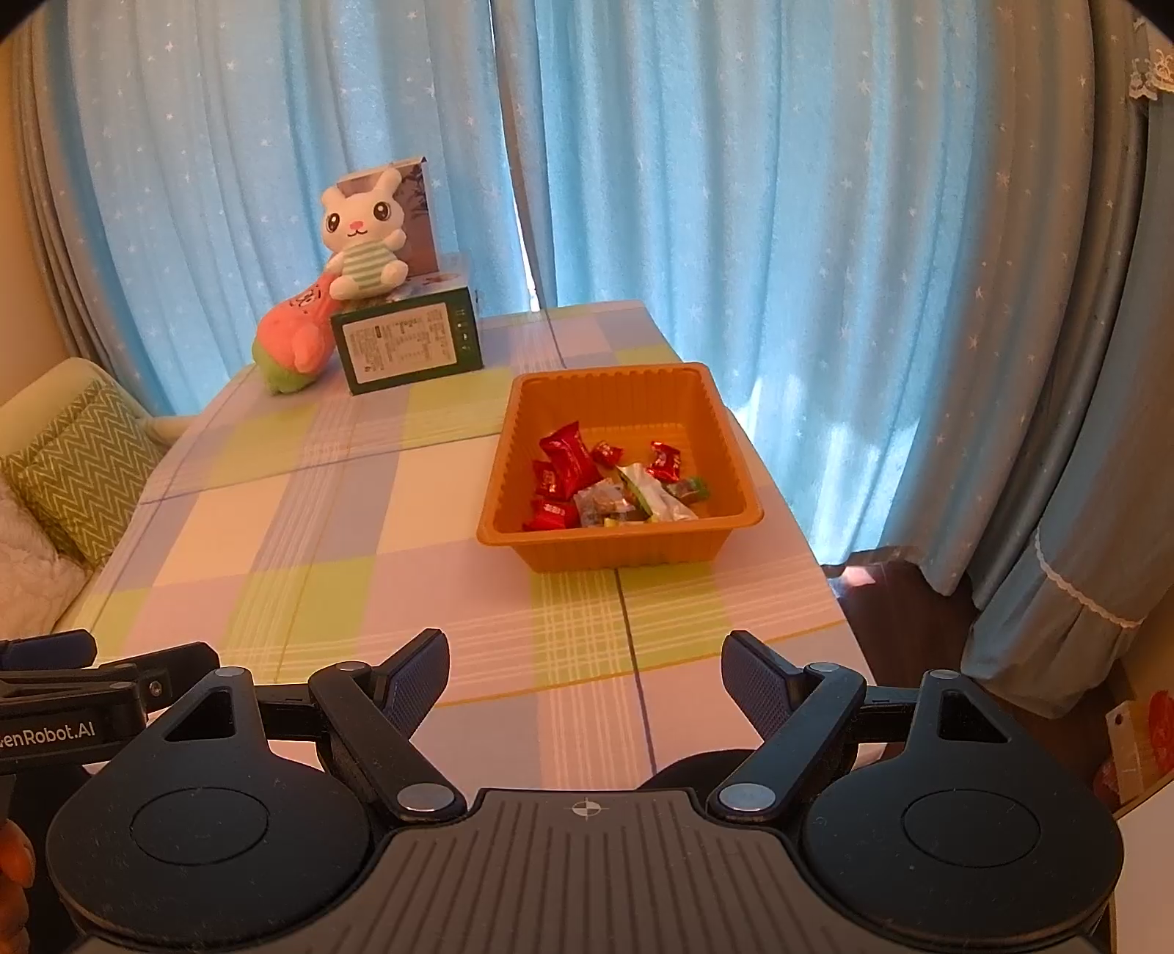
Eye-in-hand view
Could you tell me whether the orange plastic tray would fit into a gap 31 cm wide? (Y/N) Y.
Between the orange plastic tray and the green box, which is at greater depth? The green box is deeper.
